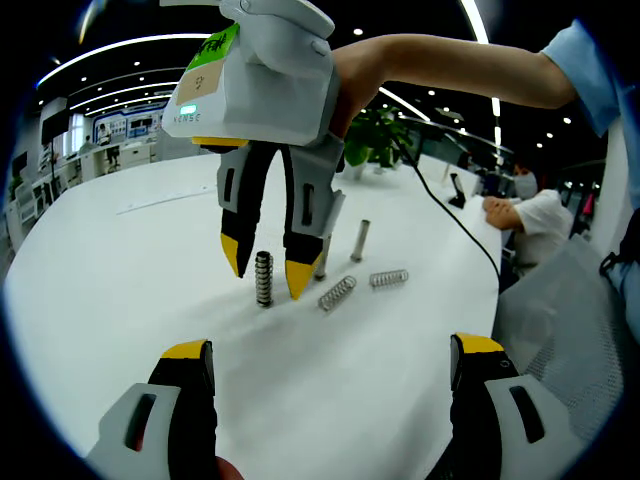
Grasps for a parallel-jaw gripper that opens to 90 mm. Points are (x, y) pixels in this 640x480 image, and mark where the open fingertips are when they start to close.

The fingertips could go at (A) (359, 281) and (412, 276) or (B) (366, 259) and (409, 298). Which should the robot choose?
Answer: A

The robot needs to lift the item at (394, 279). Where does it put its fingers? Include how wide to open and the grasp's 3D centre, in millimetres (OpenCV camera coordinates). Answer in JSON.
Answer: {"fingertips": [[364, 280], [409, 278]], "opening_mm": 70, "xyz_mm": [77, 47, 264]}

